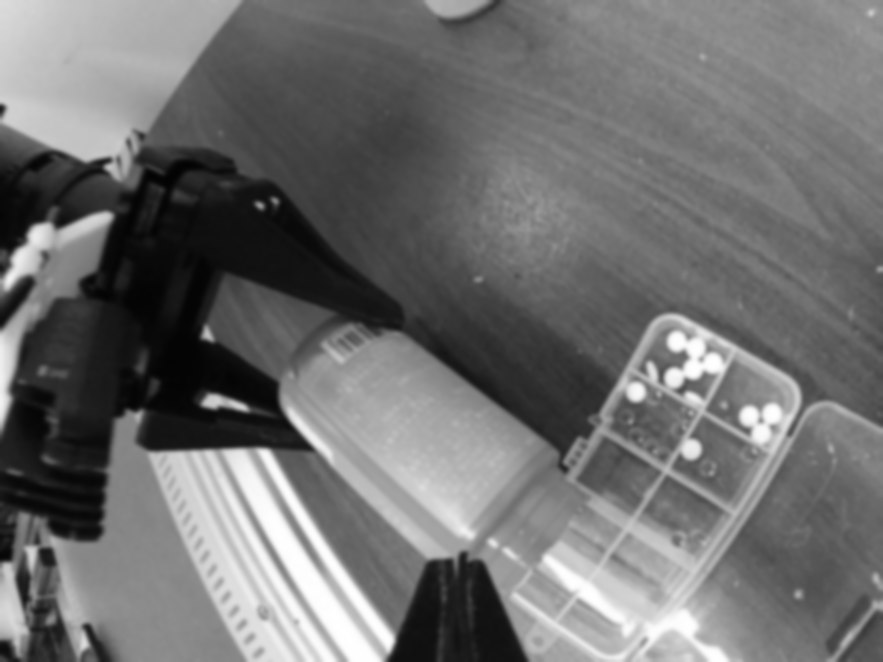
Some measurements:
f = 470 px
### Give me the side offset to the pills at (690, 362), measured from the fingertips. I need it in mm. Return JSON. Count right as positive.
{"right_mm": 91}

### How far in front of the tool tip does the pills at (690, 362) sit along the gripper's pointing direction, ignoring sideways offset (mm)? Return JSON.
{"estimate_mm": 81}

